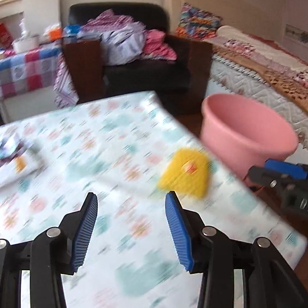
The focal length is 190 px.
Question: What's the z-distance of the floral tabletop seen at (61, 138) from the camera in centimetres? Digits only.
Answer: 29.8

Question: What's the camera depth reading for the spot at (194, 115) in centimetres? Digits only.
Answer: 134.4

Question: Tell me which of the spot at (143, 294) and the spot at (132, 181) is more distant from the lens.
Answer: spot at (132, 181)

Question: How much more distant than the spot at (207, 202) is the spot at (118, 125) in centimetres? Digits only.
Answer: 10.8

Question: How far does the spot at (237, 47) lie from the point of view of this shot in centimetres? Digits only.
Answer: 111.4

Question: Find the distance between the spot at (128, 158) and the camera. (in centimetres) Digits only.
Answer: 28.2

